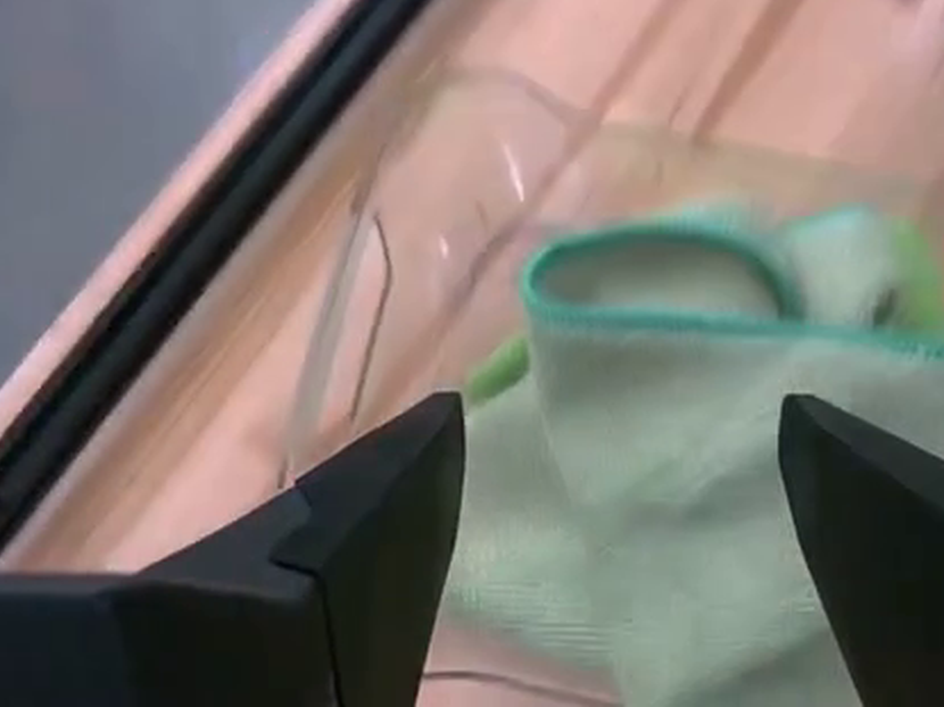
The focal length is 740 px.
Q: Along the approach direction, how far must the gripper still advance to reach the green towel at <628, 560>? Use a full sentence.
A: The gripper's remaining advance to be level with the green towel at <628, 560> is 2.6 inches.
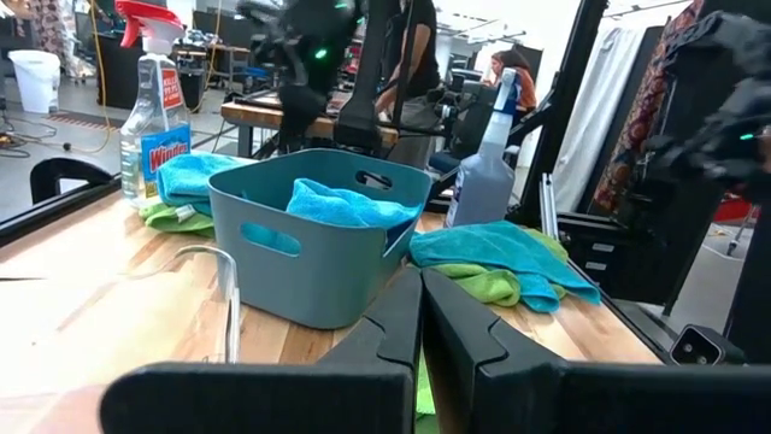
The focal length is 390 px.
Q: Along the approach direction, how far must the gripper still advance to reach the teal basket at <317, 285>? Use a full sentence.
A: The gripper's remaining advance to be level with the teal basket at <317, 285> is 9.1 inches.
